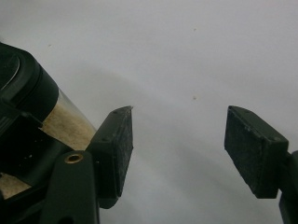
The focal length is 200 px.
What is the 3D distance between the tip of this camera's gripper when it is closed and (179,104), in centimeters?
5.7

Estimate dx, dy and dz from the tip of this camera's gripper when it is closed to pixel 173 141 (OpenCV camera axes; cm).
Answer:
(0.2, 1.6, 3.9)

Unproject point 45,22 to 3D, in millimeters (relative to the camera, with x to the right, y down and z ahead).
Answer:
(-139, -120, 282)

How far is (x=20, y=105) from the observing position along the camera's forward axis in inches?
3.41

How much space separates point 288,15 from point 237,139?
0.185 m

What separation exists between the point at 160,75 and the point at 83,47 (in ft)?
0.344

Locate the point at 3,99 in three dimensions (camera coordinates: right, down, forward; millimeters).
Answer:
(-57, -5, 83)

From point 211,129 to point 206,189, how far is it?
0.044 m

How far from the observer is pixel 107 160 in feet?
0.236

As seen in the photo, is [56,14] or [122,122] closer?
[122,122]

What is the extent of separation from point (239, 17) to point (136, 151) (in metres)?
0.177

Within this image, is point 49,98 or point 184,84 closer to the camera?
point 49,98

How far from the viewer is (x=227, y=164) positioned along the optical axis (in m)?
0.133

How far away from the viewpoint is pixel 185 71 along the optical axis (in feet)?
0.606

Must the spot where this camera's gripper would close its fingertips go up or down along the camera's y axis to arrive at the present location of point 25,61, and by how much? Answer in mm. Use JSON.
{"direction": "up", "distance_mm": 29}

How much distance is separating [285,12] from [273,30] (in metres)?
0.031

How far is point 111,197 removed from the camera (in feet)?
0.241

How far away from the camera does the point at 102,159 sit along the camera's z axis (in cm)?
7.2

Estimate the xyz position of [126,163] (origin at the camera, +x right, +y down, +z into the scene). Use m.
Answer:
(-0.010, 0.022, 0.088)

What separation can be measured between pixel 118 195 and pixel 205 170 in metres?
0.078

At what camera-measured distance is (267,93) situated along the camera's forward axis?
154mm

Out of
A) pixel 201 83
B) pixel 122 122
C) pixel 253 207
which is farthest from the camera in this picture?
pixel 201 83

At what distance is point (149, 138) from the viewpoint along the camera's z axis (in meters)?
0.157

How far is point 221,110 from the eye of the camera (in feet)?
0.508

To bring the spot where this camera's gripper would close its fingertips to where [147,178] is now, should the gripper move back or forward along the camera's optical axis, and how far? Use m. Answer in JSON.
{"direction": "forward", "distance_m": 0.029}

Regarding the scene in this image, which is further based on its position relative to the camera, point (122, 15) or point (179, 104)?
point (122, 15)

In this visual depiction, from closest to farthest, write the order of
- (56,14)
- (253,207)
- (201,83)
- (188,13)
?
(253,207) < (201,83) < (188,13) < (56,14)
